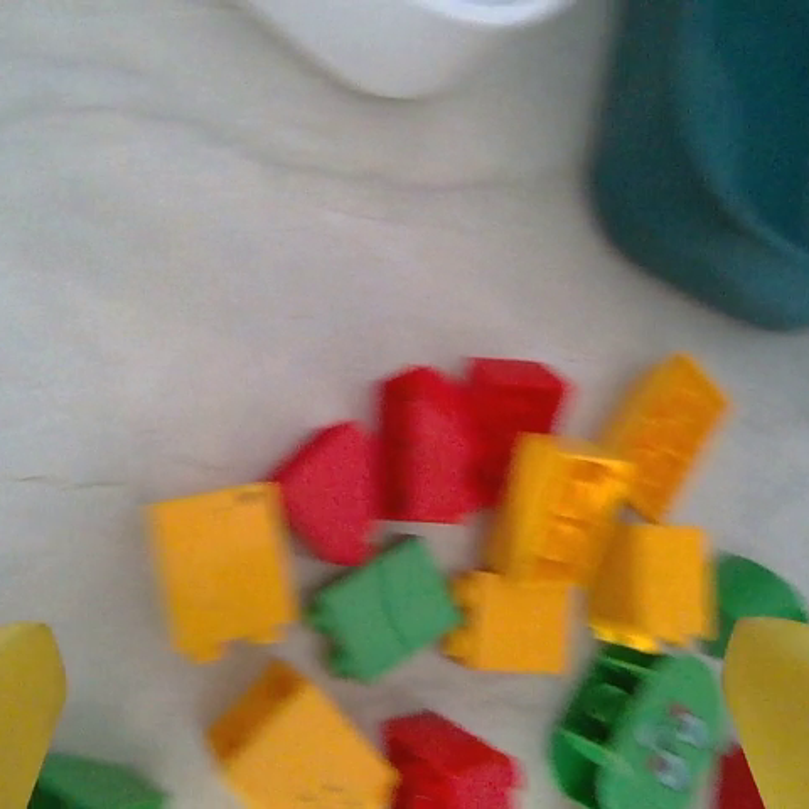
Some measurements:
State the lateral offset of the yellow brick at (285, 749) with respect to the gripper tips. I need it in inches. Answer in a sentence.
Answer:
The horizontal offset in the image from the tool tip to the yellow brick at (285, 749) is 1.1 in left.
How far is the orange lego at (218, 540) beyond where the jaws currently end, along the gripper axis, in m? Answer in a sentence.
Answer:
Projected onto the approach axis, the distance from the fingertips to the orange lego at (218, 540) comes to 0.071 m.
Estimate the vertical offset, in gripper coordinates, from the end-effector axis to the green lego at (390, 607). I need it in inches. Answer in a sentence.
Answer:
In the gripper's own frame, the vertical correction needed to align with the green lego at (390, 607) is 2.9 in down.
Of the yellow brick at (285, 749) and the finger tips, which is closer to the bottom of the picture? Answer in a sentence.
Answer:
The yellow brick at (285, 749) is closer to the bottom edge than the finger tips.
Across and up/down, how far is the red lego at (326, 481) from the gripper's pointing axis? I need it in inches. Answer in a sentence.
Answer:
In gripper coordinates, pointing the fingers straight at the red lego at (326, 481) calls for a shift of 0.7 in left and 1.1 in down.
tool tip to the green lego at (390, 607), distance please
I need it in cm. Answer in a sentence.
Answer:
The gap from the gripper tips to the green lego at (390, 607) is around 11.4 cm.
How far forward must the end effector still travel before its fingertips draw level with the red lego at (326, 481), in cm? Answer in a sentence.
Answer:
For the fingertips to be even with the red lego at (326, 481), the arm must advance 9.0 cm.
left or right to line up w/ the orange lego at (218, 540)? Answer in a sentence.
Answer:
To reach the orange lego at (218, 540), the hand has to go left.
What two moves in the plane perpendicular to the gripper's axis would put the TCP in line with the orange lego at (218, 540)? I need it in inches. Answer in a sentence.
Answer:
Aligning the claw with the orange lego at (218, 540) in the gripper's own frame takes 1.7 in left and 1.3 in down.
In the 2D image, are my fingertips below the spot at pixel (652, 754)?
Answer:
No.
